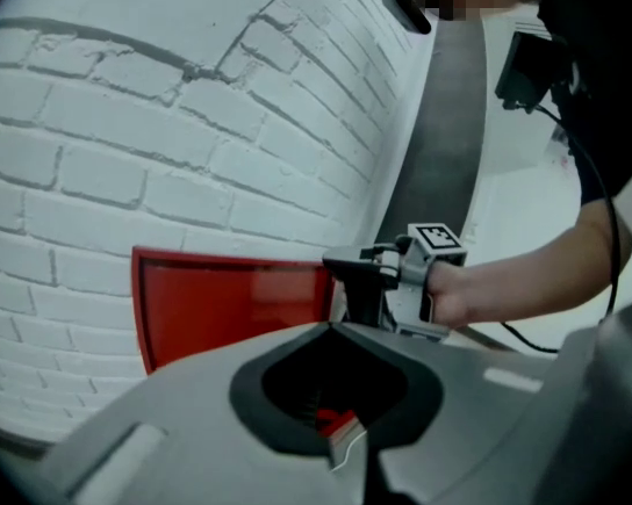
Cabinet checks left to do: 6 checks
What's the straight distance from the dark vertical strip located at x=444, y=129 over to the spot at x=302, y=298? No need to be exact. Going straight from the dark vertical strip located at x=444, y=129 to the spot at x=302, y=298 covers 59 centimetres.
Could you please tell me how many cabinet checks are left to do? 6 checks
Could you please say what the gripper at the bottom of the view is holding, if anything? Nothing that can be clearly seen
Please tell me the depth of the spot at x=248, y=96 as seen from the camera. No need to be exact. From the viewpoint of this photo, the spot at x=248, y=96 is 17 centimetres away.
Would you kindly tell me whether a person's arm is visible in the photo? Yes, it is
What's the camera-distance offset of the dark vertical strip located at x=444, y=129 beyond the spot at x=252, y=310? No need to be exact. The distance from the camera to the dark vertical strip located at x=444, y=129 exceeds that to the spot at x=252, y=310 by 8 centimetres.
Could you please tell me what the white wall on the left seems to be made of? Painted brick
